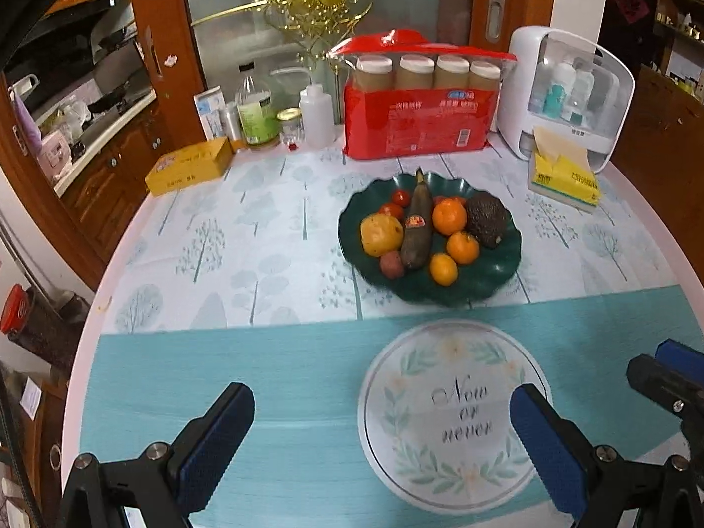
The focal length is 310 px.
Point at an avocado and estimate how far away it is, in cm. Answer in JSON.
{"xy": [486, 221], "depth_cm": 36.0}
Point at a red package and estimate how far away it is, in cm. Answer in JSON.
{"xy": [416, 121], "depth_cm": 45.5}
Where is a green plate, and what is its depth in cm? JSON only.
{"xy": [500, 270], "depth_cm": 35.9}
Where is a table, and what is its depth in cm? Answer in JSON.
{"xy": [281, 349], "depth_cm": 31.9}
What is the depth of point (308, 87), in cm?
46.4
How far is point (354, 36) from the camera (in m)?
0.47
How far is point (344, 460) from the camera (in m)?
0.26
